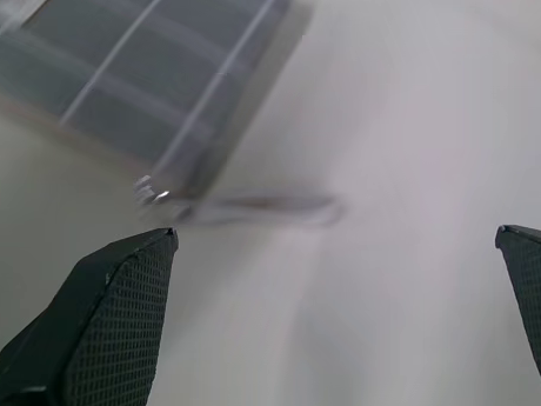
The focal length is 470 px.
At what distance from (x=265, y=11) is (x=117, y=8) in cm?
6.9

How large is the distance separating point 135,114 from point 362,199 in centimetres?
10.0

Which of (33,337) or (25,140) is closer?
(33,337)

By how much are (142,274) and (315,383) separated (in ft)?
0.34

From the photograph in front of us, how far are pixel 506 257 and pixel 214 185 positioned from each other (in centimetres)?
12.2

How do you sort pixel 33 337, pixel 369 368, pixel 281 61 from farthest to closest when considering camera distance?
pixel 281 61, pixel 369 368, pixel 33 337

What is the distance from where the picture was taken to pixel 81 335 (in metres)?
0.06

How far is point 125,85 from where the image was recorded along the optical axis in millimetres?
192

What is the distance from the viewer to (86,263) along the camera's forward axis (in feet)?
0.25

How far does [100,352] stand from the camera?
65 millimetres

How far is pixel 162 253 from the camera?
0.10 metres

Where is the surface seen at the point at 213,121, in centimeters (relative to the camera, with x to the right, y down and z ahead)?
(-2.4, -3.4, 19.7)

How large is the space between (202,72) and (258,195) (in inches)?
2.32

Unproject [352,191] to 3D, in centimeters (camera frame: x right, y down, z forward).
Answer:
(3.6, -0.5, 20.1)

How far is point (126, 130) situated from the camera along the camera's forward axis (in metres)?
0.18

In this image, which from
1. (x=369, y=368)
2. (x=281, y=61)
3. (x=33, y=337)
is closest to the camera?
(x=33, y=337)

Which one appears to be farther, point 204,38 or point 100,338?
point 204,38

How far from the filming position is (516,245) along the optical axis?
0.09 metres

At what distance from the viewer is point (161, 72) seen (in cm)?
19.7

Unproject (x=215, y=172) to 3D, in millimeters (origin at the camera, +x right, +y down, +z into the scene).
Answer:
(-23, -13, 196)

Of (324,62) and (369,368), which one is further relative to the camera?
(324,62)

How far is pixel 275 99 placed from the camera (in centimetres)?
21.8

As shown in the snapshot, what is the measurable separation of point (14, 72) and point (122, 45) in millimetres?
44
